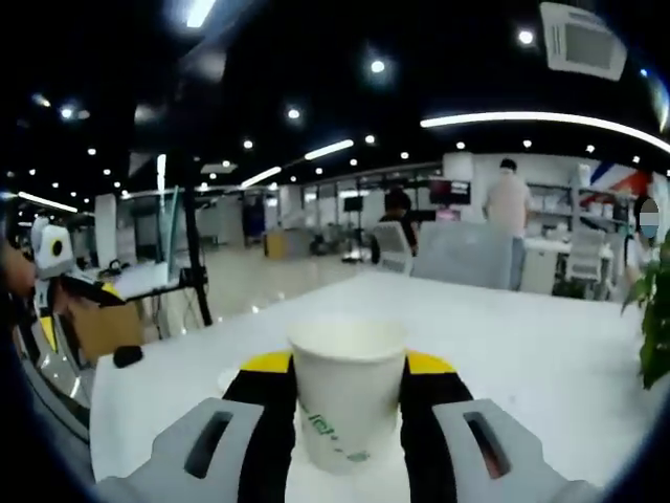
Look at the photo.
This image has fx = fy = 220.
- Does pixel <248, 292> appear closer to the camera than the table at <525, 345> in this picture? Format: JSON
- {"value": false}
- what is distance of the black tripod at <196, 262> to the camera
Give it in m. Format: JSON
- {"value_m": 0.601}
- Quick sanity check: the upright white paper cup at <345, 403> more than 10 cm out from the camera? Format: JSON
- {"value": false}
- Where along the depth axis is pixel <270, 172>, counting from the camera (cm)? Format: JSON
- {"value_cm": 536.2}
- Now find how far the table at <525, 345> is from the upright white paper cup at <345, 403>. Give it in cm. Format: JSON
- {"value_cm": 52.7}
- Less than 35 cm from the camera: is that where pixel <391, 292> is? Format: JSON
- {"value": false}
